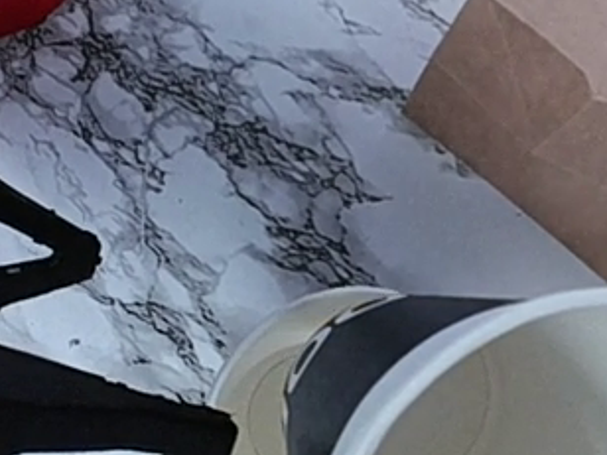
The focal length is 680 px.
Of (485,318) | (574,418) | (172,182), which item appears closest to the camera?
(485,318)

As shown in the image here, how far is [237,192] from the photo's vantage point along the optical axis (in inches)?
12.60

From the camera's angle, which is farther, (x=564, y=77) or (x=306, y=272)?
(x=306, y=272)

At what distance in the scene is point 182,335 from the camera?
0.990 ft

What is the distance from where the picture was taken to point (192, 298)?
30.6cm

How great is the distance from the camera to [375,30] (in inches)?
13.71

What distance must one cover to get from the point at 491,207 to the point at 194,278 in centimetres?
14.9

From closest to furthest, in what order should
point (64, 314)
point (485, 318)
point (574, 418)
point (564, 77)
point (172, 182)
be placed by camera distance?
point (485, 318), point (574, 418), point (564, 77), point (64, 314), point (172, 182)

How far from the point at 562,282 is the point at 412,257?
79mm

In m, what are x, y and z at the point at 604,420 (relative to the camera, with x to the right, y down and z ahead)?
(0.066, 0.044, 0.138)

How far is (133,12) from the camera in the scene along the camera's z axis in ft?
1.11

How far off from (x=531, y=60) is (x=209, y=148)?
0.16m

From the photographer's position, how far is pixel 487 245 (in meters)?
0.33

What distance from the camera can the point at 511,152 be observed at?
0.29 metres

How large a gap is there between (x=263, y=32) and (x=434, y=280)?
0.501ft

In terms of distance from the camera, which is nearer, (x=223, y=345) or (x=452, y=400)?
(x=452, y=400)

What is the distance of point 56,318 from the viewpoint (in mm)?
298

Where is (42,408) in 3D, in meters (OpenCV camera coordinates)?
(-0.041, 0.029, 0.101)

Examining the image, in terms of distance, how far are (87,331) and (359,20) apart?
20.9 cm

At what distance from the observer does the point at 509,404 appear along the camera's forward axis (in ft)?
0.57

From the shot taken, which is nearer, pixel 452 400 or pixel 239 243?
pixel 452 400

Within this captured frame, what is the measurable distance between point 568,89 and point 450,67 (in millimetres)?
59

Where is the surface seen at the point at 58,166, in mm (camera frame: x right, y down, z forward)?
(-119, -28, 314)
